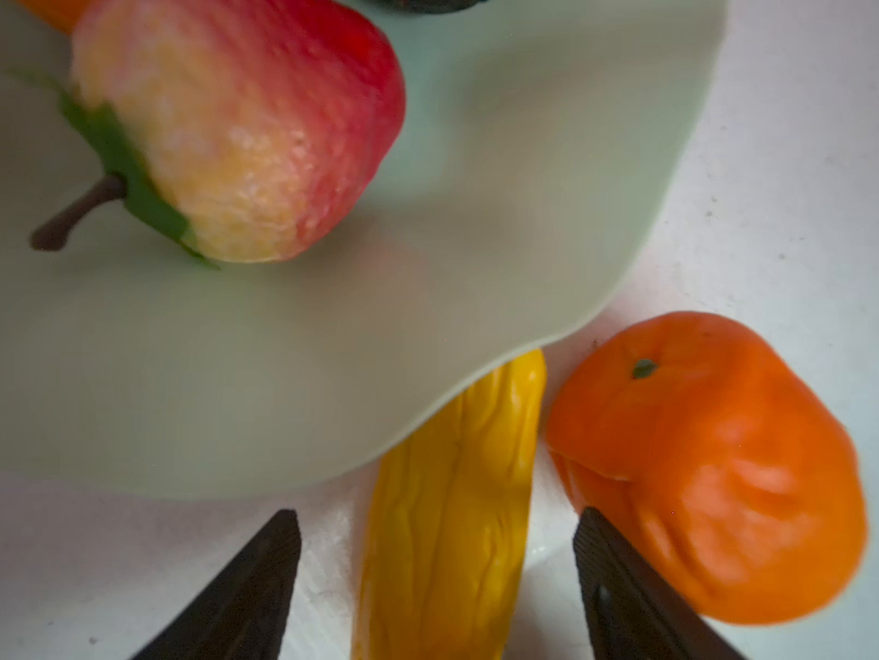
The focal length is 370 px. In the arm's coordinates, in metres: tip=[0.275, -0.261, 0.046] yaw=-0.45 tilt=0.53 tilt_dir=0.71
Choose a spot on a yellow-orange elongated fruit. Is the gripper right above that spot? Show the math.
Yellow-orange elongated fruit: pixel (444, 576)
Spot straight below the gripper: (426, 534)
Error right in the image ≈ 0.004 m
Error up in the image ≈ -0.009 m
Image right, in the arm's axes = (cos(yaw), sin(yaw)) = (cos(-0.45), sin(-0.45)) = (0.900, -0.435)
Image up, in the arm's axes = (-sin(yaw), cos(yaw)) = (0.435, 0.900)
Move = error right × image right + error up × image up = 0.004 × (0.900, -0.435) + (-0.009) × (0.435, 0.900) = (0.000, -0.010) m
New position = tip + move = (0.275, -0.261) + (0.000, -0.010) = (0.275, -0.271) m
Length of the move = √(0.000² + (-0.010)²) = 0.010 m
Lined up (within 0.02 m)? 0.010 < 0.02, so yes
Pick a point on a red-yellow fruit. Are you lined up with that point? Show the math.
Red-yellow fruit: pixel (255, 131)
Spot straight below the gripper: (426, 534)
Error right in the image ≈ -0.038 m
Error up in the image ≈ 0.086 m
Image right, in the arm's axes = (cos(yaw), sin(yaw)) = (cos(-0.45), sin(-0.45)) = (0.900, -0.435)
Image up, in the arm's axes = (-sin(yaw), cos(yaw)) = (0.435, 0.900)
Move = error right × image right + error up × image up = -0.038 × (0.900, -0.435) + 0.086 × (0.435, 0.900) = (0.003, 0.094) m
New position = tip + move = (0.275, -0.261) + (0.003, 0.094) = (0.278, -0.167) m
Length of the move = √(0.003² + 0.094²) = 0.094 m
Lined up (within 0.02 m)? 0.094 ≥ 0.02, so no
